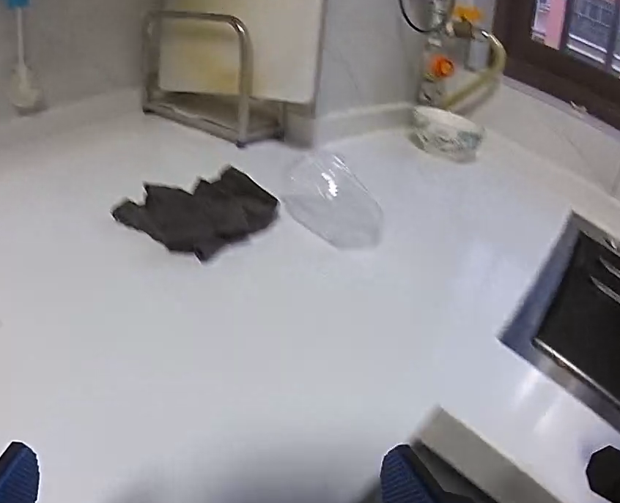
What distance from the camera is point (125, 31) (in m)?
0.567

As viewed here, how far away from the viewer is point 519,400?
10.68 inches

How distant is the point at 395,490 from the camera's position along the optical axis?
0.102 metres

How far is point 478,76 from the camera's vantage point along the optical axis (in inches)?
27.80

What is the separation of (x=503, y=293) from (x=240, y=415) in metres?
0.267

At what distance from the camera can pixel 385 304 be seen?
0.330 m

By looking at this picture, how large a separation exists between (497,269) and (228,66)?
0.384m

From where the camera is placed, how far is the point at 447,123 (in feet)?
2.243

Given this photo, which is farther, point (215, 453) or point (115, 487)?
point (215, 453)

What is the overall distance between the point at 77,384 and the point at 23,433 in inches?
1.69

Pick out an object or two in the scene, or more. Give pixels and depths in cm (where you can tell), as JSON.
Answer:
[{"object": "clear plastic cup", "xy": [336, 200]}, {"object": "white worktop", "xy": [64, 361], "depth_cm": 22.7}, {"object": "dark rag", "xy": [200, 211], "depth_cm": 35.5}]

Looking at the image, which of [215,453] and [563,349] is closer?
[215,453]

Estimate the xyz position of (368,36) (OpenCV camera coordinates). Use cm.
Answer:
(9.8, -31.4, 60.4)

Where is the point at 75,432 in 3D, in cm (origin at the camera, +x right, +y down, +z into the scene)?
(-11.6, 9.0, 19.0)

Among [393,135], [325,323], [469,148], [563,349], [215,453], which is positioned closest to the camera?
[215,453]

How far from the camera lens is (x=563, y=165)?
26.40 inches

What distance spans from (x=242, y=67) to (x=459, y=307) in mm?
358

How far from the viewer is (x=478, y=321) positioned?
13.21 inches
